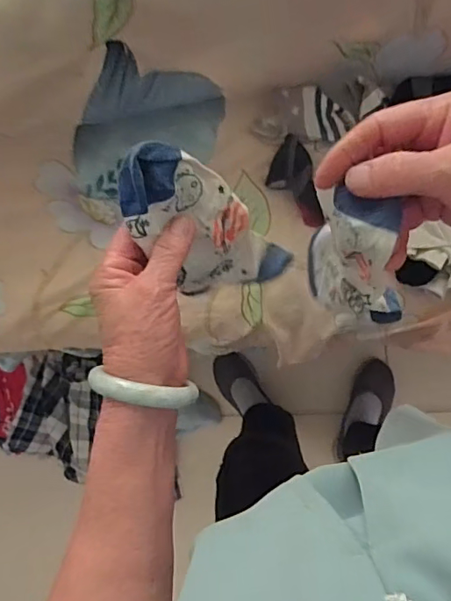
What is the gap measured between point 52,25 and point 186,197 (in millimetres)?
319

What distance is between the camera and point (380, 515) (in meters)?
0.224

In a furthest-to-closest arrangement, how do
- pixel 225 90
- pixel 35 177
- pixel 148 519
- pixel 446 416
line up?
pixel 446 416
pixel 35 177
pixel 225 90
pixel 148 519

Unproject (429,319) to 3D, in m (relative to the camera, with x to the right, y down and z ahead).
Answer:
(0.277, 0.026, 0.699)

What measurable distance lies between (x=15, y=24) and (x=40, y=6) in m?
0.032

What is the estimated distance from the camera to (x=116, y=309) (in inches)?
12.58

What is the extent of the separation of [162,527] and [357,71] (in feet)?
1.895

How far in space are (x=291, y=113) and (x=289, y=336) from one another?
30.7cm

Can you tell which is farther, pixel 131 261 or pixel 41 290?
pixel 41 290

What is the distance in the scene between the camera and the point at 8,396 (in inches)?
46.48

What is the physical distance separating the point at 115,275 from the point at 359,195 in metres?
0.161

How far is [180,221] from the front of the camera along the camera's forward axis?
0.348 m

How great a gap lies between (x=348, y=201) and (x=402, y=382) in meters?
0.936

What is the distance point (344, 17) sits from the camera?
1.920ft

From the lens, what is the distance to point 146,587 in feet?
1.013

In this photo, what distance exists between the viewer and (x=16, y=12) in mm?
514

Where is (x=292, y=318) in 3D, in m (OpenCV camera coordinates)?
(0.094, 0.025, 0.727)

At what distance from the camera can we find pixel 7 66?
565 mm

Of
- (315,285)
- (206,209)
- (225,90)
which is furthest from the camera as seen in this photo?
(225,90)

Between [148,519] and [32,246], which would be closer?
[148,519]

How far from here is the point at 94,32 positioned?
0.544 m

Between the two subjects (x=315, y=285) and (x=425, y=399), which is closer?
(x=315, y=285)

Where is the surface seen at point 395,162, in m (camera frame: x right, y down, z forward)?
(0.089, -0.072, 0.270)
